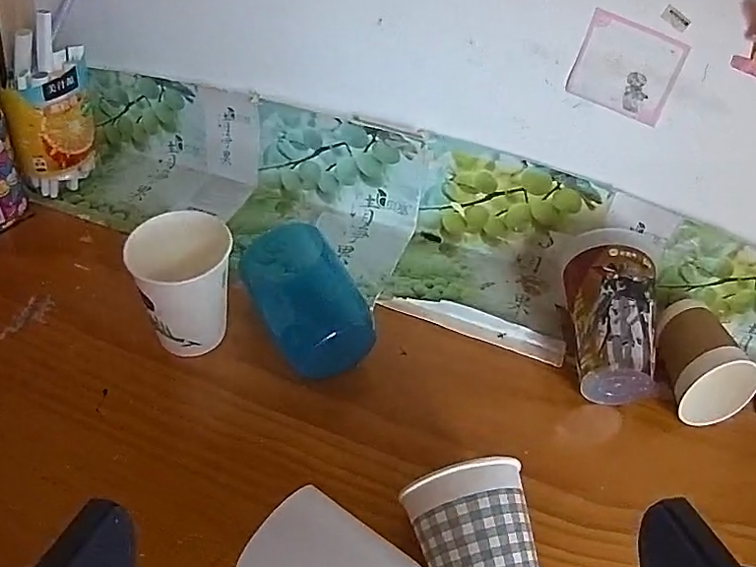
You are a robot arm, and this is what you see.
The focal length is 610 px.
If the blue cup near <311, 309> were nudged slightly leftward in the image, would it get farther sideways from the white paper cup near <174, 256>?
(A) no
(B) yes
A

For someone standing across from the camera and looking straight back at it, is the white paper cup near <174, 256> to the left or right of the grey checked paper cup near <470, 518>?
(A) left
(B) right
B

If the grey checked paper cup near <470, 518> were moved to the other side of the blue cup near <311, 309>, which way would it travel in the picture, right or left?
(A) left
(B) right
A

